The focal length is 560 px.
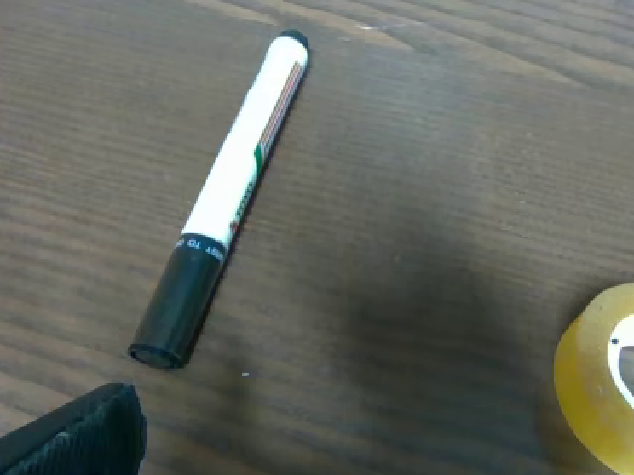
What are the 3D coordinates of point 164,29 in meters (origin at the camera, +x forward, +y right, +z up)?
(0.248, -0.065, 0.090)

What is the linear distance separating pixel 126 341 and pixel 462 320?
10.3 cm

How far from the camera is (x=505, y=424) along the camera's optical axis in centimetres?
15.7

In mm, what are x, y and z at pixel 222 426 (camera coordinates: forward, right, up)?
(161, -26, -53)

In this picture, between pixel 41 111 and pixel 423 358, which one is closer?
pixel 423 358

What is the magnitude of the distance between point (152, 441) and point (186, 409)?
0.038ft

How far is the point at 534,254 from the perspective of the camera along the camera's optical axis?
0.607 ft

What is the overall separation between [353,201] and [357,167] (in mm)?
15

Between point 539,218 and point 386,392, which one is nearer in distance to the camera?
point 386,392

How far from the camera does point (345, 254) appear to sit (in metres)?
0.19

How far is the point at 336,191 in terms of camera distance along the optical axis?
0.20 m

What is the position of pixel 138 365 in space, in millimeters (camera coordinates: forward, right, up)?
(171, -51, -37)

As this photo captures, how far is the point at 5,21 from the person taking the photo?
0.826ft

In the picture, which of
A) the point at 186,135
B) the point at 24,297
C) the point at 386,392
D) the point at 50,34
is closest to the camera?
the point at 386,392

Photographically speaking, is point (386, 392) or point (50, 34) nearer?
point (386, 392)

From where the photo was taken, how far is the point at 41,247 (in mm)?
193

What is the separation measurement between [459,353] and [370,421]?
3.4 cm

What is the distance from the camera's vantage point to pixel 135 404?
0.335 ft

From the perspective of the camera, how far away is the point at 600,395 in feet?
0.47

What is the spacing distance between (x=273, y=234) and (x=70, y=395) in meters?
0.07

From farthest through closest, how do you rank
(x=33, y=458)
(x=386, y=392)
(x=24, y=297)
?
(x=24, y=297)
(x=386, y=392)
(x=33, y=458)

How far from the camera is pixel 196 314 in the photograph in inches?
6.77
